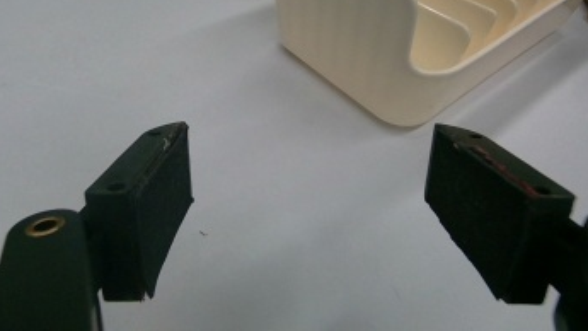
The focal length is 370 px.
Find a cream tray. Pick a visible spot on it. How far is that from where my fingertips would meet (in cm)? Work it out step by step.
Where the fingertips would meet: at (306, 151), depth ≈ 11.4 cm
Cream tray: at (357, 16), depth ≈ 19.9 cm
Forward = object depth - fingertip depth = 19.9 - 11.4 = 8.5 cm
Right of the fingertips ≈ 3.5 cm
Down from the fingertips ≈ -6.7 cm
Total distance = √(forward² + right² + down²) = √(8.5² + 3.5² + (-6.7)²) = 11.4 cm
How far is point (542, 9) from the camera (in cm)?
25.5
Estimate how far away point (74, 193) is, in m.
0.196
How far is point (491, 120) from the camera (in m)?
0.238
